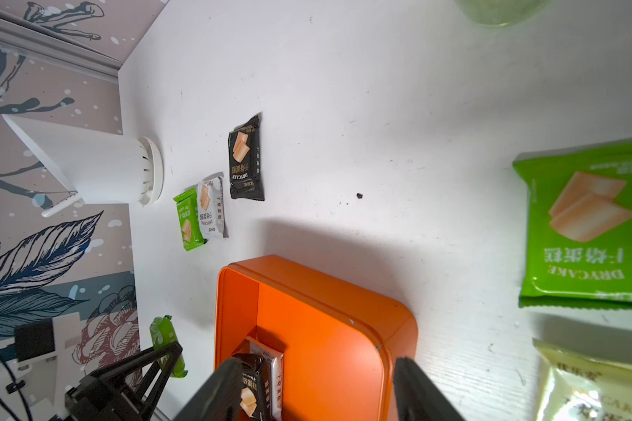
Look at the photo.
(1) right of the claw: the paler packet at pixel column 276, row 375? Yes or no?
Solution: no
(2) For alignment with the paler packet at pixel column 276, row 375, how much vertical motion in the tool frame does the gripper need?
Solution: down: 171 mm
(3) The paler packet at pixel column 276, row 375: how far in front of the fingers, along the direction the hand points?
Solution: 117 mm
